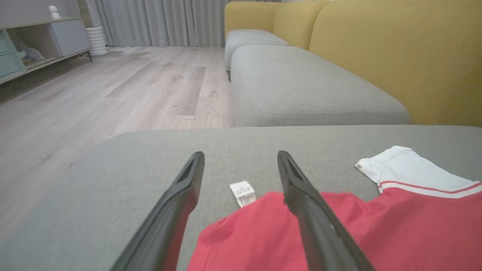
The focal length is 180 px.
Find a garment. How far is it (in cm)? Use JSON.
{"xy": [395, 229], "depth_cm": 19.9}
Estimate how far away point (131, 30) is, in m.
2.959
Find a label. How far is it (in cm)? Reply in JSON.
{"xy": [243, 192], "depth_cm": 24.6}
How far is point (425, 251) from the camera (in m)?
0.179
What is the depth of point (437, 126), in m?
0.442
